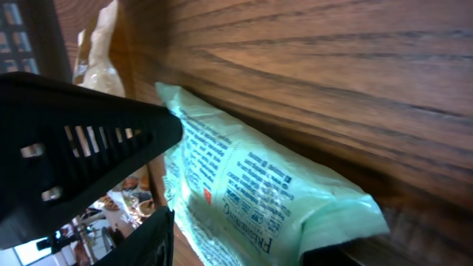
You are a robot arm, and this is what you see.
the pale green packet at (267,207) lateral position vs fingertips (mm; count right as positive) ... 12
